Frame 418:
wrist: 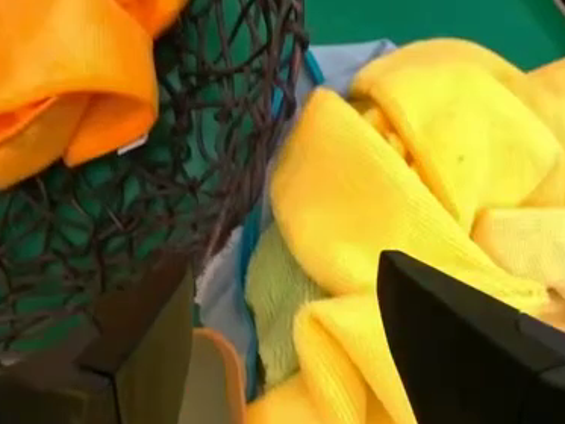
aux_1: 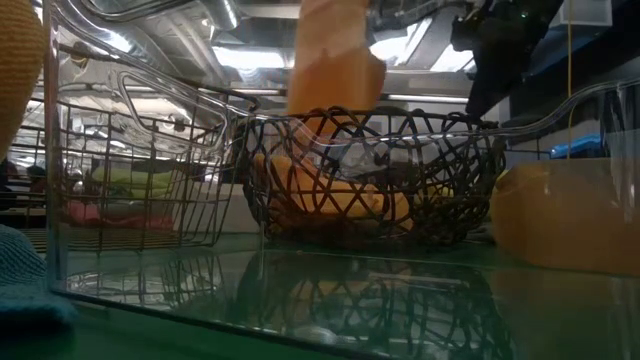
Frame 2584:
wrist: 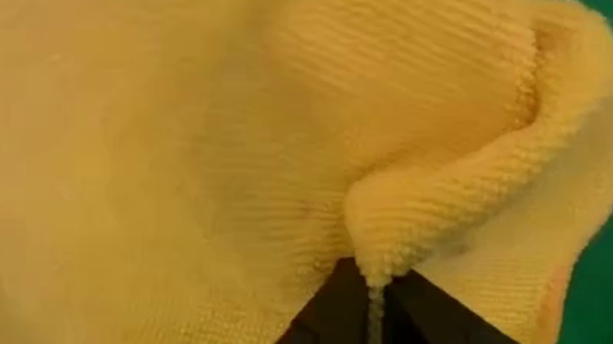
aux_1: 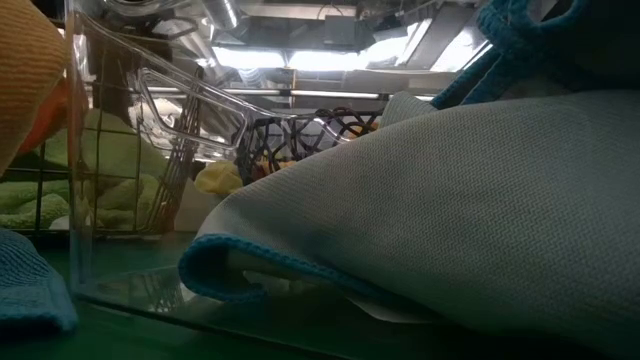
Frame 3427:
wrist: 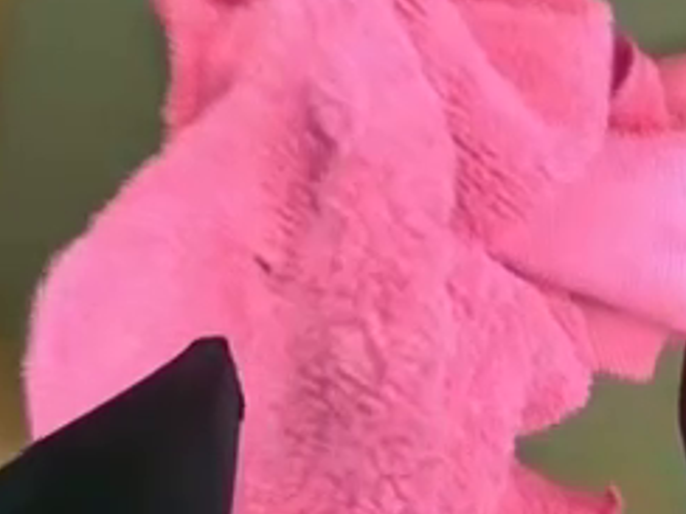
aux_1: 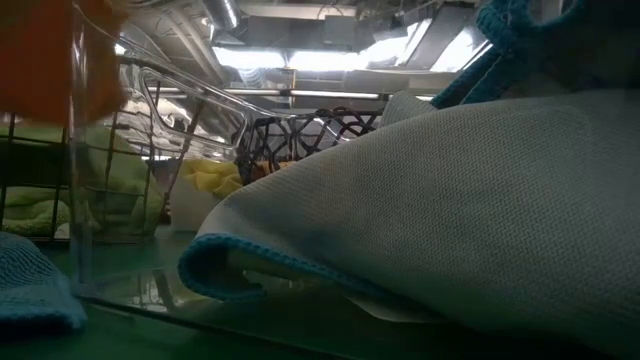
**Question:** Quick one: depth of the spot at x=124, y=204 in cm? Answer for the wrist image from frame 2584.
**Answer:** It's 10.9 centimeters away.

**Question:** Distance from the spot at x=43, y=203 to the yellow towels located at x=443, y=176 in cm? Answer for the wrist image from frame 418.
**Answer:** 21.2 centimeters or so.

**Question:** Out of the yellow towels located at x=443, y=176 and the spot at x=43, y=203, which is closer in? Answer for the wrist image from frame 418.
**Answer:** That would be the yellow towels located at x=443, y=176.

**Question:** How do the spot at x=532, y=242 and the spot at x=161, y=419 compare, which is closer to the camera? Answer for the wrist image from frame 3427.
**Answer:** Closer: the spot at x=161, y=419

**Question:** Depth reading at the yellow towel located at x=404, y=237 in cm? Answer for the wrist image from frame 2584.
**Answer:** It's about 9.5 centimeters away.

